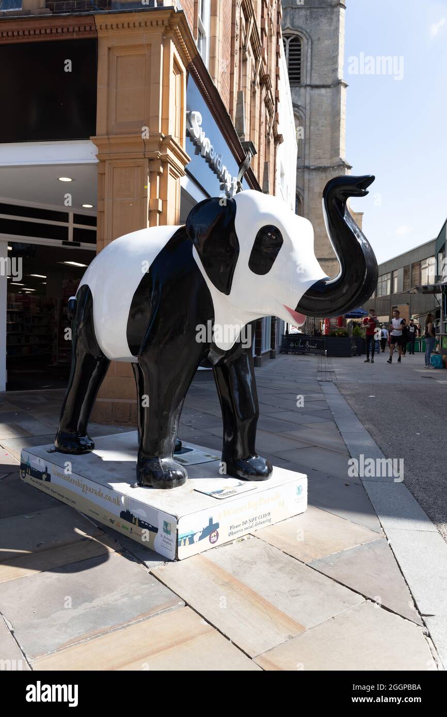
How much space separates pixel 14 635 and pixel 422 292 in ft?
72.9

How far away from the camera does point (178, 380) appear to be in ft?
9.32

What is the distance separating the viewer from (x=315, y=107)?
39.4 meters

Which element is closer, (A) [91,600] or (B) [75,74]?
(A) [91,600]

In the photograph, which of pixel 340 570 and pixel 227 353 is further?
pixel 227 353

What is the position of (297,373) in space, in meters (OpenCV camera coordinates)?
(2.00, 0.41, 13.86)

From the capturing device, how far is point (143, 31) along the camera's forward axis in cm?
571

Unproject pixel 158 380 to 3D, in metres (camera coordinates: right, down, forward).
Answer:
(-0.36, 0.12, 2.82)

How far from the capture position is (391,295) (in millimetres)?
46750

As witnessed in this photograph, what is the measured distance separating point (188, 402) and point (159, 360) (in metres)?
5.27

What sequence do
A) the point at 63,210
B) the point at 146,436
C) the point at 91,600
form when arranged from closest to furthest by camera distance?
the point at 91,600, the point at 146,436, the point at 63,210

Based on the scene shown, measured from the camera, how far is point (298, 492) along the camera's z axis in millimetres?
3176

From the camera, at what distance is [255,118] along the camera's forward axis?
47.7ft

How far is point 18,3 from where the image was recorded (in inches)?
257

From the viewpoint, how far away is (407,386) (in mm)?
11391

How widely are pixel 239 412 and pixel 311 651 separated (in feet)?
5.12

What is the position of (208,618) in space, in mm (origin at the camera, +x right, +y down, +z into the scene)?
(-60, 1032, 2029)

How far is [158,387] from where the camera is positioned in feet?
9.27

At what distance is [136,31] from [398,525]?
5726mm

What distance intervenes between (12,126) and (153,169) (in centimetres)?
205

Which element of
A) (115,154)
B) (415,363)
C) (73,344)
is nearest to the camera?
(73,344)

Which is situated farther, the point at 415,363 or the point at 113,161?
the point at 415,363

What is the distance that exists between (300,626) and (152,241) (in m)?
2.17
